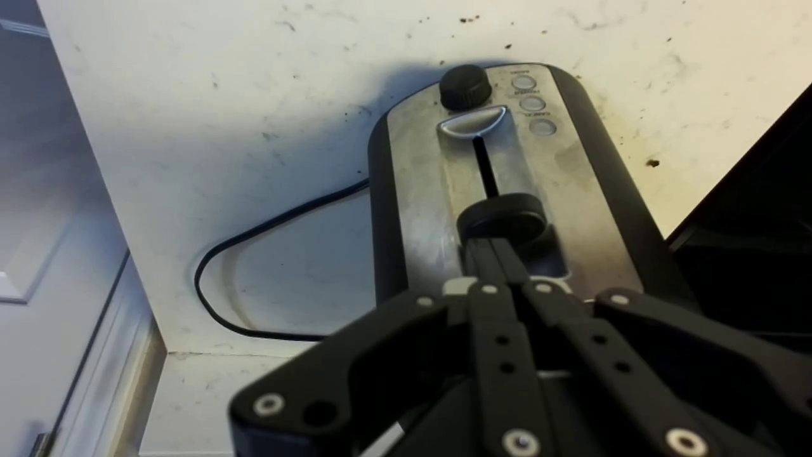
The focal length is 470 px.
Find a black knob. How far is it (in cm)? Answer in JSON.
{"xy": [465, 87], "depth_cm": 25.0}
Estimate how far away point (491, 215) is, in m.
0.195
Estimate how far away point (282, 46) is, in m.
0.272
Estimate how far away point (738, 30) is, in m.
0.288
